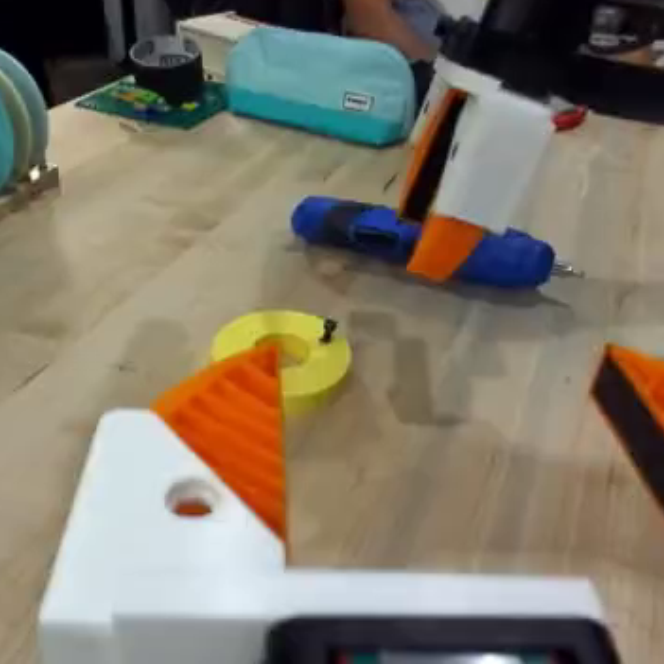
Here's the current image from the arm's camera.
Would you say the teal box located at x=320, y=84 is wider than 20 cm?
No
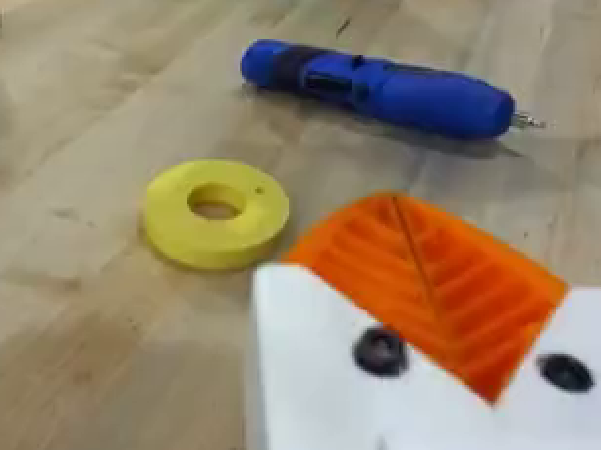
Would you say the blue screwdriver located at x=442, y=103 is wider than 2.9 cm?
Yes
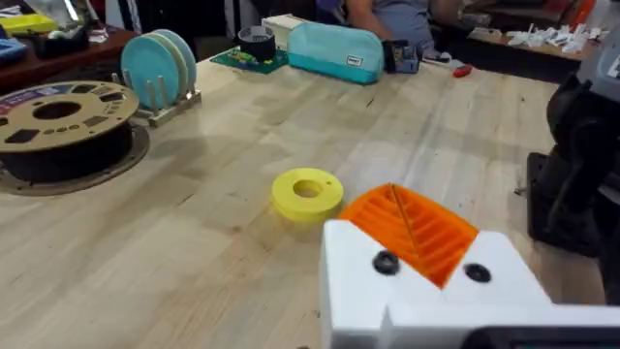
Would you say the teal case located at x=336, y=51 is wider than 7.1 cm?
Yes
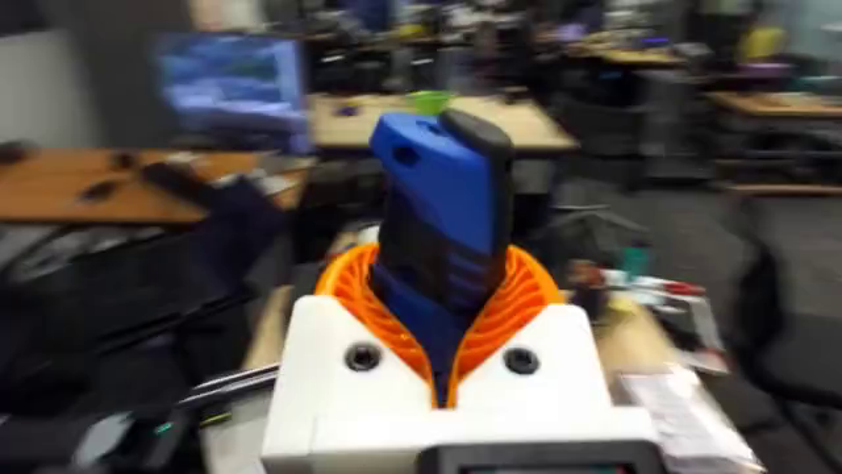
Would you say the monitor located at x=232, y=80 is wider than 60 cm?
No
